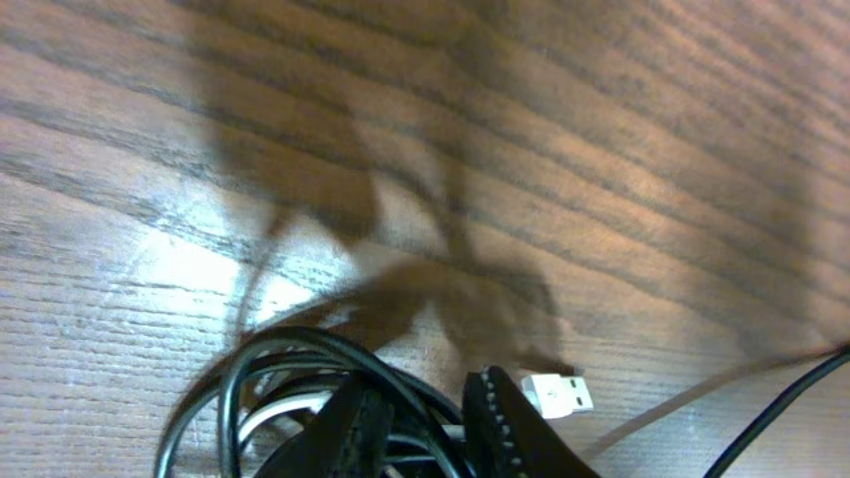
Is the small white plug at (x=555, y=393) less than 10 centimeters away from the gripper tips or not?
a. No b. Yes
b
